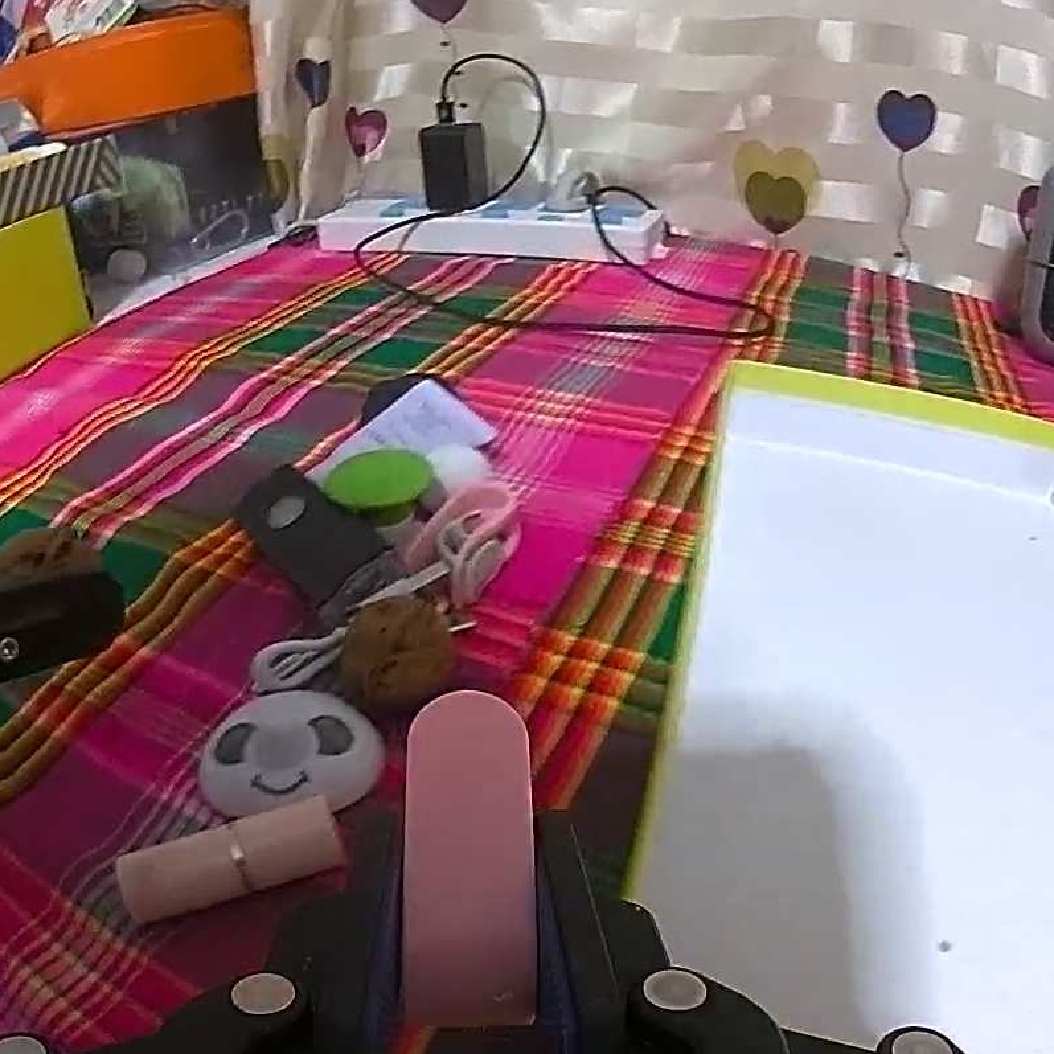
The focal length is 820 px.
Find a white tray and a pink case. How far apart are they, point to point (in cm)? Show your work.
White tray: pixel (950, 786), depth ~ 17.6 cm
Pink case: pixel (464, 774), depth ~ 11.4 cm
Difference across the image ~ 12.5 cm
Depth difference = 17.6 - 11.4 = 6.2 cm
Distance = sqrt(difference across the image**2 + depth difference**2) = sqrt(12.5**2 + 6.2**2) = 14.0 cm
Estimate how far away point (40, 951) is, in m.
0.161
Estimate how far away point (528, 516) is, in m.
0.276
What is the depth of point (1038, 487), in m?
0.264
